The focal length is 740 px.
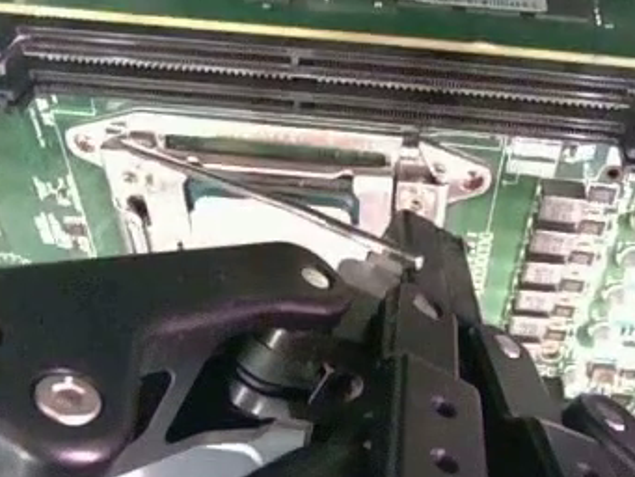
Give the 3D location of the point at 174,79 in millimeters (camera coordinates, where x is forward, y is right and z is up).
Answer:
(170, -32, 35)

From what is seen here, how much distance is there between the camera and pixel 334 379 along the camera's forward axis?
0.112m

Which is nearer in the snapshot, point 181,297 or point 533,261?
point 181,297

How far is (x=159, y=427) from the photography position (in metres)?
0.095

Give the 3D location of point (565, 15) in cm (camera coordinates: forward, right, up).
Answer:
(12.6, 4.2, 3.8)

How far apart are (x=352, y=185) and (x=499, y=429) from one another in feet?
0.280

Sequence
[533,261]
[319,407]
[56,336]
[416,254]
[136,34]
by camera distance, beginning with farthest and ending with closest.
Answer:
[533,261], [136,34], [416,254], [319,407], [56,336]

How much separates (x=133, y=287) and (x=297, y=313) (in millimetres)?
26

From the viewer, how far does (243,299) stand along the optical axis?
0.101 meters

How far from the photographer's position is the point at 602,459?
94mm

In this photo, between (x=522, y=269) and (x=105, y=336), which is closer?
(x=105, y=336)

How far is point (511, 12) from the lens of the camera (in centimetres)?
12.7

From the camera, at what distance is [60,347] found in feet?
0.255

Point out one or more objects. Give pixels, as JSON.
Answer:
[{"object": "thin wire lever", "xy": [291, 207]}]

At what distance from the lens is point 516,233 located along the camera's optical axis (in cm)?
18.7

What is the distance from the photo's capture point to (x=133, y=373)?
0.079m

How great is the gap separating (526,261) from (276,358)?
9.9cm
